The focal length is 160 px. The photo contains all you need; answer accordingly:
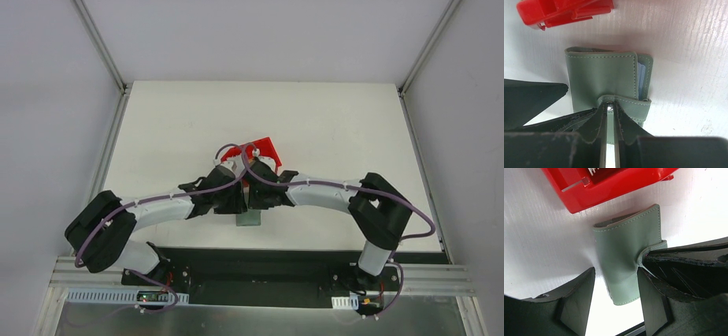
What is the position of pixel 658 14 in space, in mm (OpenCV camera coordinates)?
(32, -54, 125)

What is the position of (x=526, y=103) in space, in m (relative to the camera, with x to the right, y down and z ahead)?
(-0.085, 0.018, 0.149)

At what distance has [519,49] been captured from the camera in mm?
171

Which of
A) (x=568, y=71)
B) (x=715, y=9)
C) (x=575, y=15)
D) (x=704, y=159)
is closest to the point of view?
(x=704, y=159)

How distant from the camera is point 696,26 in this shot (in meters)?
0.121

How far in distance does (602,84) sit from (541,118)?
0.367 feet

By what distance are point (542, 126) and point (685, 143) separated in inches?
3.61

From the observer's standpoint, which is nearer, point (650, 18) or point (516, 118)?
point (650, 18)

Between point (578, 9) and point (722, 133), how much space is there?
16.5 centimetres

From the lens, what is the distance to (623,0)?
127mm

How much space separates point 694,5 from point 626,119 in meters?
0.093

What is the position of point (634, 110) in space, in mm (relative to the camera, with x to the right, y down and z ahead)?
(18, 25, 159)

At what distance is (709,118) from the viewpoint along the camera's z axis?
0.150 metres

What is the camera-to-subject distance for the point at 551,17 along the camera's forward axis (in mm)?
70

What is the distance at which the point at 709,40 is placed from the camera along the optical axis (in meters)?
0.123

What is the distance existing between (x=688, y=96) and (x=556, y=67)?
0.441ft

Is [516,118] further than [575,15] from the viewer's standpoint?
Yes

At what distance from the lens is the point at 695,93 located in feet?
0.471

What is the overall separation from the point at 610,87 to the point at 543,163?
0.126 m

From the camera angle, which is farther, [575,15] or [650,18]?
[650,18]

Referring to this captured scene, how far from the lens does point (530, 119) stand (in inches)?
6.29

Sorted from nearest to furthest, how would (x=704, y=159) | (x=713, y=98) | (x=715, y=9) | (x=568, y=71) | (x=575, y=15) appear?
(x=704, y=159), (x=575, y=15), (x=715, y=9), (x=713, y=98), (x=568, y=71)

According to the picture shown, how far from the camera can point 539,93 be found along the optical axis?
15.6 cm
